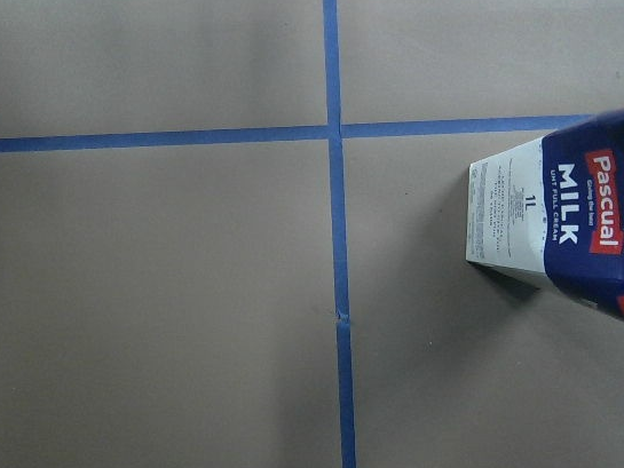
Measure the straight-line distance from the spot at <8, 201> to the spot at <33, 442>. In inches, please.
6.9 in.

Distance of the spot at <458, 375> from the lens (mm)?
388 mm.

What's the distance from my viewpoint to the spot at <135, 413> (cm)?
38.1 cm.

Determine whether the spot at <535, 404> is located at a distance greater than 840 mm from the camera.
No.

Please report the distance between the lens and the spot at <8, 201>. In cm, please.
37.5 cm.

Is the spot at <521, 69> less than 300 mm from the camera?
No.

